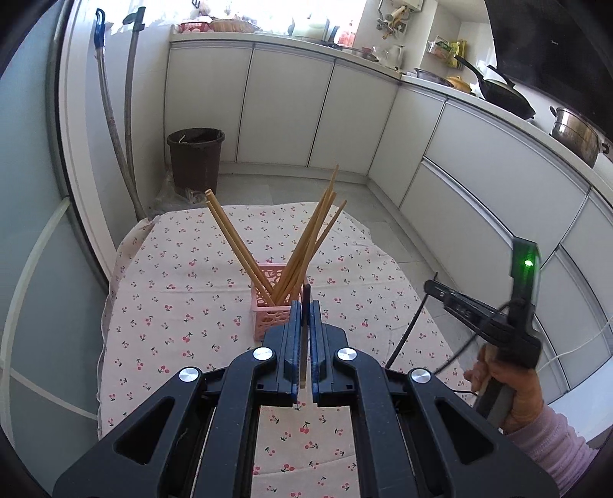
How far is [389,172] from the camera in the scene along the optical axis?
1223 millimetres

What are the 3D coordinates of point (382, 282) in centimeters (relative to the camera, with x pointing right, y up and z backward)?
(16.6, -7.1, -49.5)

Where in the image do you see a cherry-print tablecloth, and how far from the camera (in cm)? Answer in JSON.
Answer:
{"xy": [184, 299], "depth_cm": 35.8}

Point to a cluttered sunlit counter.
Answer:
(267, 32)

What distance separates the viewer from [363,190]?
56.83 inches

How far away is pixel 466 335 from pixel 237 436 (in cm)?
101.0

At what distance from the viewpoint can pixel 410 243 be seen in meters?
1.130

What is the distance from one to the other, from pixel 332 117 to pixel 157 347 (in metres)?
1.249

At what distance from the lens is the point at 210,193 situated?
0.237 metres

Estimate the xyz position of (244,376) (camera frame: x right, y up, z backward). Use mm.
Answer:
(-19, -39, -64)

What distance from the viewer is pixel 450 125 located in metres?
0.770

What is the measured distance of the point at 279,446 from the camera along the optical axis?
22.6 cm

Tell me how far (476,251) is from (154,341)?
0.990m

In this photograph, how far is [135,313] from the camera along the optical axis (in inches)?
12.09

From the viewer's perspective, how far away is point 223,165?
46.06 inches

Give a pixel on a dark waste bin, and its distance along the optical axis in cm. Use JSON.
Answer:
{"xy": [197, 158], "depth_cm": 82.6}

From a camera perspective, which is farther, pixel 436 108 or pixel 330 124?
pixel 330 124

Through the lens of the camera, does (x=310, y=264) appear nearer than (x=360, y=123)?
Yes

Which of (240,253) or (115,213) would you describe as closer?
(240,253)

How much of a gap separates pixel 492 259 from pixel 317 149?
3.390 ft
